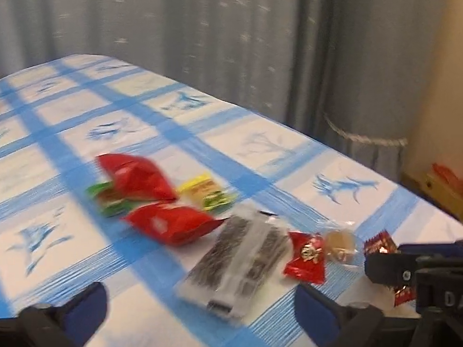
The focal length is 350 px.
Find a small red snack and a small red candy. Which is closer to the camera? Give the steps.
Small red snack: at (136, 178), depth ≈ 26.1 cm
Small red candy: at (305, 266), depth ≈ 21.4 cm
Comparison: 21.4 < 26.1
Answer: small red candy
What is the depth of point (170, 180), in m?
0.306
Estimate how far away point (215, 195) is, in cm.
27.6
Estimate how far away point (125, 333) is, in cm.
19.1
